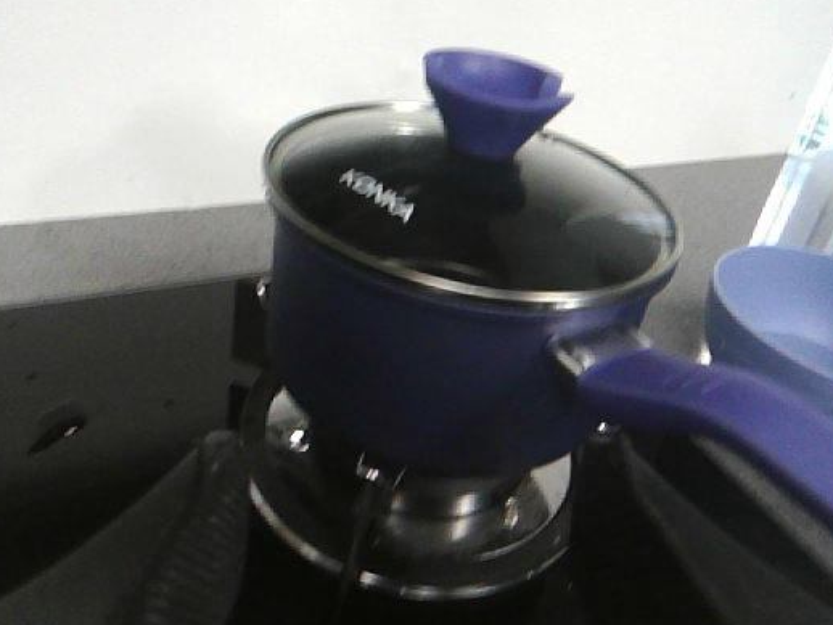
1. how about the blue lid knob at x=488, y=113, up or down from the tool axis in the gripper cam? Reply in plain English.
Head up to aim at the blue lid knob at x=488, y=113.
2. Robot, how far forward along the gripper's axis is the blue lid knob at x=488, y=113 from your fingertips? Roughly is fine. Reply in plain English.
Roughly 7 in ahead of the tips.
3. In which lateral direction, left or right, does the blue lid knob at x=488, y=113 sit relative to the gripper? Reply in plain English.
Should be right.
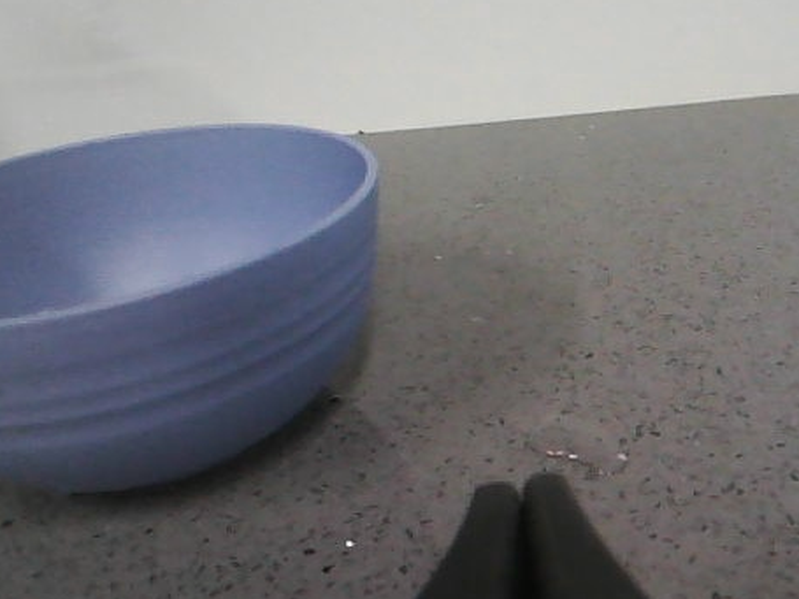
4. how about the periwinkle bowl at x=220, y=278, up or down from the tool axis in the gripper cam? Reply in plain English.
Head up to aim at the periwinkle bowl at x=220, y=278.
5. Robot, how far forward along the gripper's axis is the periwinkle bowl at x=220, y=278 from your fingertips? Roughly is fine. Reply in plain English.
Roughly 3 in ahead of the tips.
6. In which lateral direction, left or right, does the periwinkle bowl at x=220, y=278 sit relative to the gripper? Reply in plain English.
Should be left.
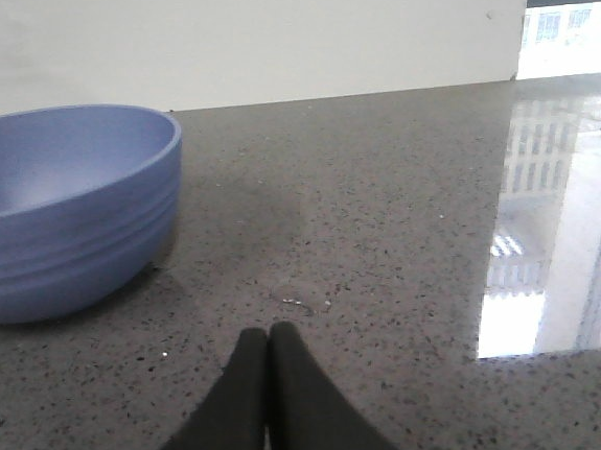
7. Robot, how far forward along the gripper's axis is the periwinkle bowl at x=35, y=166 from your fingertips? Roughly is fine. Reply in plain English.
Roughly 8 in ahead of the tips.
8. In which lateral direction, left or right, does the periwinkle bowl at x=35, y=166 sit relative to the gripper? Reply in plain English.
Should be left.
